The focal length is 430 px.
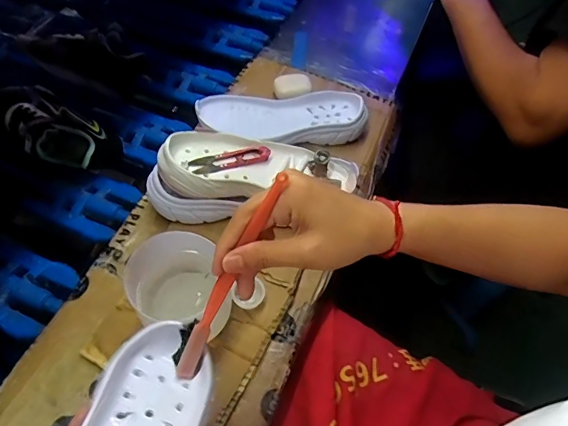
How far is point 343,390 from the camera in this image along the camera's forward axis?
47.8 cm

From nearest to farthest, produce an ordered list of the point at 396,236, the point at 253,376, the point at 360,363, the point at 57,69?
1. the point at 396,236
2. the point at 253,376
3. the point at 360,363
4. the point at 57,69

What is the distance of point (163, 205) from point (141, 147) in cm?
20.0

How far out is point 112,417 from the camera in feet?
0.911

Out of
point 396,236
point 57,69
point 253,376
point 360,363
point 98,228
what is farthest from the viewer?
point 57,69

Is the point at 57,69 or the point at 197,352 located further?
the point at 57,69

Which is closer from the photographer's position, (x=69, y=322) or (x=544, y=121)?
(x=69, y=322)

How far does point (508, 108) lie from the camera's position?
574 mm

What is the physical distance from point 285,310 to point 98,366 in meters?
0.200

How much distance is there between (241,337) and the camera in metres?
0.457

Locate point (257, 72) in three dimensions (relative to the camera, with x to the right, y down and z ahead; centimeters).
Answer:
(-4.4, -23.2, 71.8)

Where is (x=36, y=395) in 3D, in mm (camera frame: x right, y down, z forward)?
(-241, 178, 424)

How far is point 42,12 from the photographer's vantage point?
83.5 cm

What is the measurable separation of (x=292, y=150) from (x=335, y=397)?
0.961 feet

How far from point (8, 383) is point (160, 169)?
0.851 ft

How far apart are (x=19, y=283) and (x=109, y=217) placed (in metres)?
0.130

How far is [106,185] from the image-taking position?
62.2 cm

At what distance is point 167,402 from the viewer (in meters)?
0.302

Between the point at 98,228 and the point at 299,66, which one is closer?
the point at 98,228

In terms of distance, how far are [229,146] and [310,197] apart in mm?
264

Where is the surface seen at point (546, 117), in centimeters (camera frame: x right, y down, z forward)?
(33.3, -12.1, 55.1)

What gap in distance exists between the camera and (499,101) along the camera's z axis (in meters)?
0.579

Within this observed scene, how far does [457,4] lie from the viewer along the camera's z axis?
0.640 m
